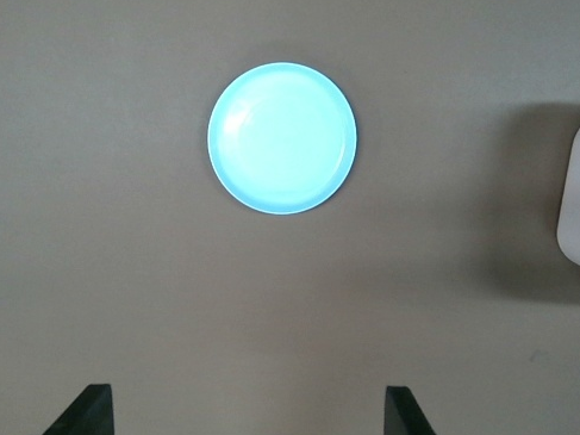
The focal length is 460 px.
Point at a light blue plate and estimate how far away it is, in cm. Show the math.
Pixel: (282, 124)
Opposite edges: (282, 63), (282, 213)
Size in the image = 213 - 63 = 150 px
True size ~ 18.4 cm
Depth = focal length * true size / size in the image = 460 * 18.4 / 150 = 56.4 cm
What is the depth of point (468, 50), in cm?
56.1
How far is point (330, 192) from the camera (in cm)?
58.6
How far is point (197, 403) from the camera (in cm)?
66.8
